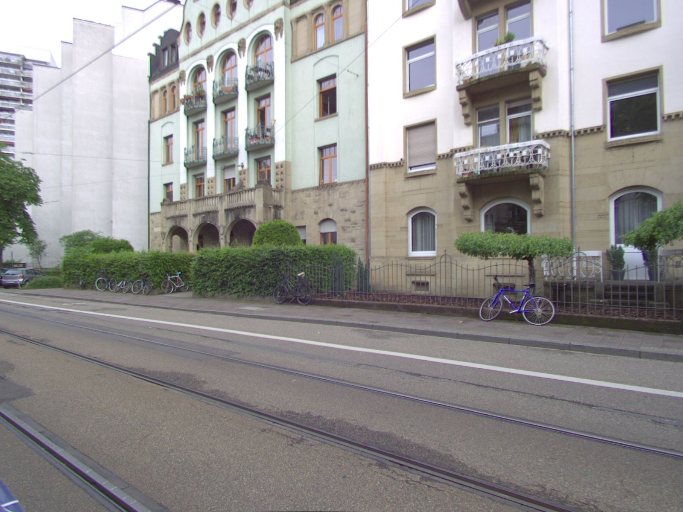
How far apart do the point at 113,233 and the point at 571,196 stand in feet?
114

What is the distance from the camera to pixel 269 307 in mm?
14111

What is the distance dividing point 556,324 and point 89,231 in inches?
1714

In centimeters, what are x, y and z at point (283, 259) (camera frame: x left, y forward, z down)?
(209, 1502, 11)

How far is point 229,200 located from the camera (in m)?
23.0

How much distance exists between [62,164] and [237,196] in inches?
1344

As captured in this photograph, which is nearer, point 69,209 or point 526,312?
point 526,312

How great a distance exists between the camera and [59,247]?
4441 cm

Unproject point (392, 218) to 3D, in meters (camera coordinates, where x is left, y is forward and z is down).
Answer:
(-2.25, 19.36, -1.65)

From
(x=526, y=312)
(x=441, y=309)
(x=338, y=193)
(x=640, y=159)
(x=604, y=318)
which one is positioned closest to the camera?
(x=604, y=318)

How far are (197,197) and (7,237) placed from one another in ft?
66.1

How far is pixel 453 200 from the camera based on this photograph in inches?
682

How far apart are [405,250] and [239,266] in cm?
732

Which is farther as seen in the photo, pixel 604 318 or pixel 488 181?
pixel 488 181

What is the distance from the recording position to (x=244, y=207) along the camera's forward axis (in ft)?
72.7

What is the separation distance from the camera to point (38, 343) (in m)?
7.73

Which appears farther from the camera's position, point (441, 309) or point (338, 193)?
point (338, 193)

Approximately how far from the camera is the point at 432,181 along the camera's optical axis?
18.3 metres

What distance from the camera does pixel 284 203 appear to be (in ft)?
74.1

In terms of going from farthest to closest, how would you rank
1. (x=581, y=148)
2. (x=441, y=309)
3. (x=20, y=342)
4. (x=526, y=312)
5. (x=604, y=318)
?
(x=581, y=148) → (x=441, y=309) → (x=526, y=312) → (x=604, y=318) → (x=20, y=342)

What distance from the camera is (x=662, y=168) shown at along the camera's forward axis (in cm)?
1386

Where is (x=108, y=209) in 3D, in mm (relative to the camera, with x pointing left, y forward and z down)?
(23836, 41964, -4597)

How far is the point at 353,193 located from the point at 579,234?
953cm
